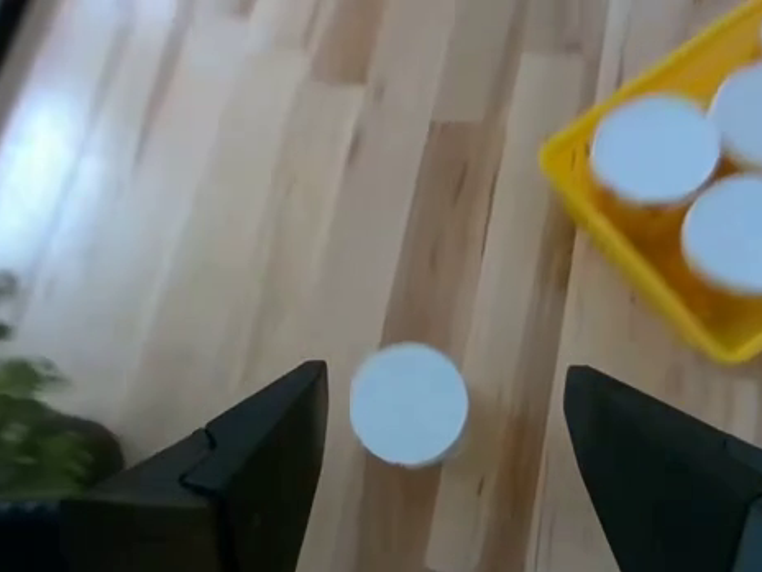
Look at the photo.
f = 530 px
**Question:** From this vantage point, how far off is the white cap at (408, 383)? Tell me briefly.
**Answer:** Estimated at 7.9 inches.

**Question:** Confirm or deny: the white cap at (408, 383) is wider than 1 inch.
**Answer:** yes

